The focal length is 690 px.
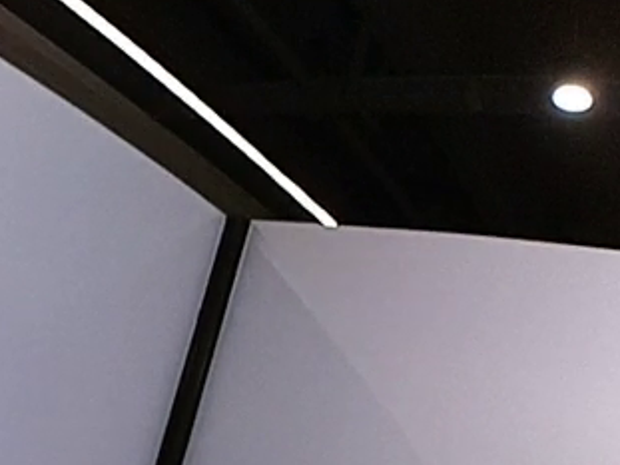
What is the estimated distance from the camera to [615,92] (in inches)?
97.42

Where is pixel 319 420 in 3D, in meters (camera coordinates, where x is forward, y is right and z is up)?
(0.939, 0.017, -0.262)

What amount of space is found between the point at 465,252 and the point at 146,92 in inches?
111.24

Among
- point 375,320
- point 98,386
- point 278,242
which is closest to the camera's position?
point 98,386

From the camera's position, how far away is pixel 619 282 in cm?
81.4

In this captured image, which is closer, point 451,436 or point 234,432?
point 451,436

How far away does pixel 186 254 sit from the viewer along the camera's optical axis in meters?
1.05

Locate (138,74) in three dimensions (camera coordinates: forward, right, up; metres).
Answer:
(3.331, -0.842, 0.808)

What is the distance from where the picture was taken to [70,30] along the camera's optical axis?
10.113ft

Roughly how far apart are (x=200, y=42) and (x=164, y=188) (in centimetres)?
260.5

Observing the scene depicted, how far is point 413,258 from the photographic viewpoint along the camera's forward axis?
96.5 cm

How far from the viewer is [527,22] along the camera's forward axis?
272.9 cm

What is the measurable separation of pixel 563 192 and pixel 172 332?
312.4 centimetres

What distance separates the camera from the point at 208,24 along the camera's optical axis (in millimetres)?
3375

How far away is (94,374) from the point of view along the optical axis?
88.7 cm

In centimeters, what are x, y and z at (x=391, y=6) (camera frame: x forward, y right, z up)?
(297.4, 38.5, 101.1)

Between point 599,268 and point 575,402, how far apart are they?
17.2cm

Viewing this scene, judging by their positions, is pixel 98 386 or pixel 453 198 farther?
pixel 453 198

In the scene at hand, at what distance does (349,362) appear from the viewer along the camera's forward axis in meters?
0.95

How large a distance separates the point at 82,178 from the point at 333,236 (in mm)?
387

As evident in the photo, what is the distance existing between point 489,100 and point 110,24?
5.091ft

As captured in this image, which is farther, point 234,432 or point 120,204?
point 234,432

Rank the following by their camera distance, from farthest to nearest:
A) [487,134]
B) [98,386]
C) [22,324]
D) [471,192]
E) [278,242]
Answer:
[471,192]
[487,134]
[278,242]
[98,386]
[22,324]
